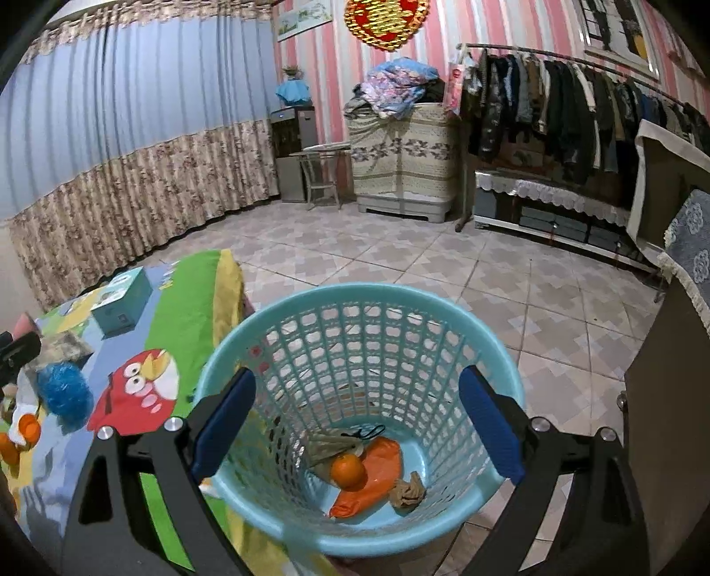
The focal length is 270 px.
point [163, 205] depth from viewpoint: 1.94 meters
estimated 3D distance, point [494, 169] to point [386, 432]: 1.91 meters
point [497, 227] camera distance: 1.77 meters
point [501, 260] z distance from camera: 1.36 meters
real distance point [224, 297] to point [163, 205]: 2.33 meters
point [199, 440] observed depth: 0.06 meters
